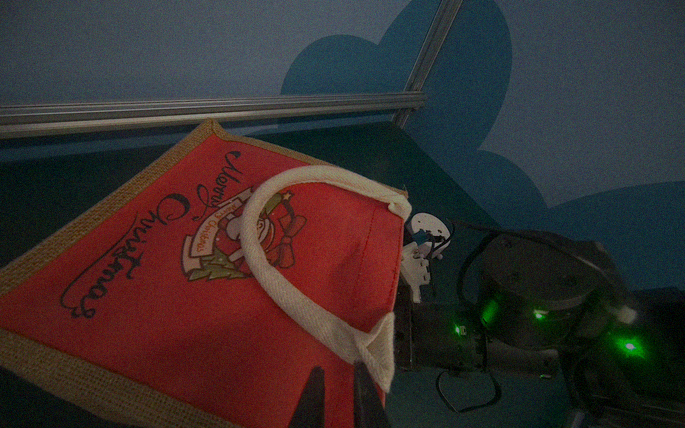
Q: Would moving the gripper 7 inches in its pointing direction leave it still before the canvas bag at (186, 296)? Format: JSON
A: {"estimate": false}
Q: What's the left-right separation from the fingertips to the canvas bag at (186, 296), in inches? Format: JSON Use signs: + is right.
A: {"right_in": -4}
